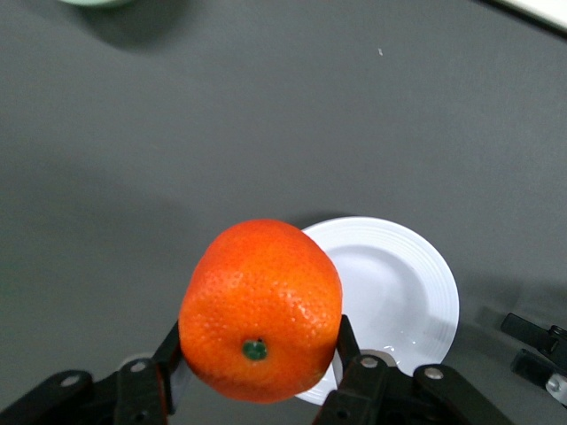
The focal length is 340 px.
Check whether the orange at (262, 303) measures more than 0.03 m from side to side. Yes or no?
Yes.
Is the plate at (400, 296) or is the orange at (262, 303) the farther one from the camera?
The plate lies farther out.
